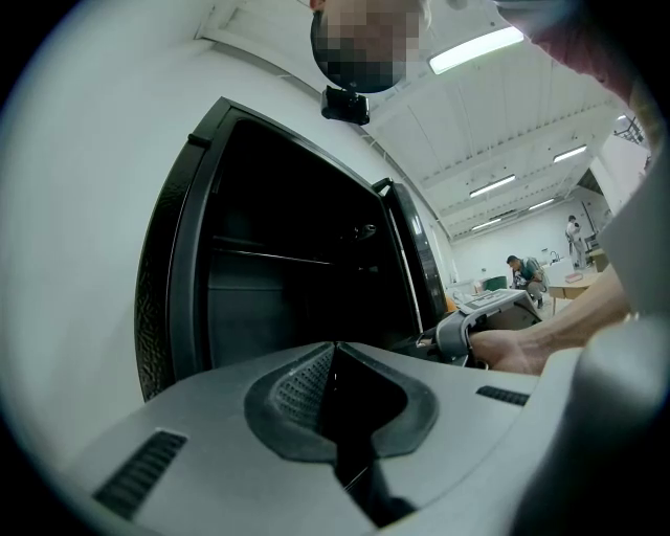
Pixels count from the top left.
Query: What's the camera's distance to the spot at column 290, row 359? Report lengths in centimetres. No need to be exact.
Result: Maybe 8cm.
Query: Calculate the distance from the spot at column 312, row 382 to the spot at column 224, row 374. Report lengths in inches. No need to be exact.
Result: My estimate is 2in.
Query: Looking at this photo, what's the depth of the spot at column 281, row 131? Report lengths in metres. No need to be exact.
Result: About 0.20m.
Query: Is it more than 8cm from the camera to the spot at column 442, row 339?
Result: Yes
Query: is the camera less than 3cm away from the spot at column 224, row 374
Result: No
